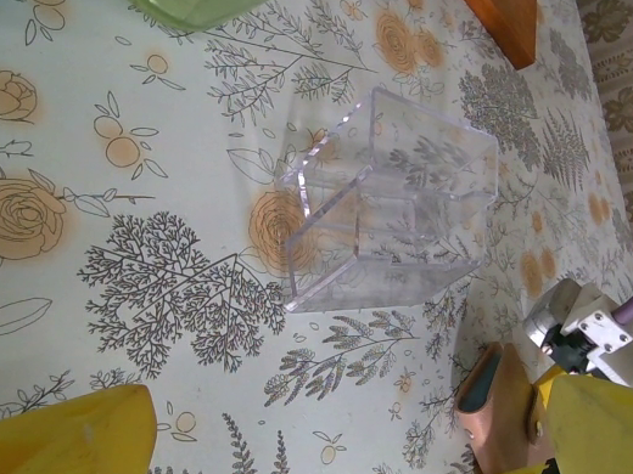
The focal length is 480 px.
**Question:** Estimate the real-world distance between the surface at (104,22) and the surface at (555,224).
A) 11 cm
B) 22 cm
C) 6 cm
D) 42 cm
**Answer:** D) 42 cm

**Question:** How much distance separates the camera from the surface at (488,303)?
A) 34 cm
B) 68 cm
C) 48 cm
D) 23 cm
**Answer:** A) 34 cm

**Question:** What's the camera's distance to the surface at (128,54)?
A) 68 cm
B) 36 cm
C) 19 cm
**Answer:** C) 19 cm

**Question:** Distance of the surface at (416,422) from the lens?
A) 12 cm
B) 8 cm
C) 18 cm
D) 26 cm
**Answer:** D) 26 cm

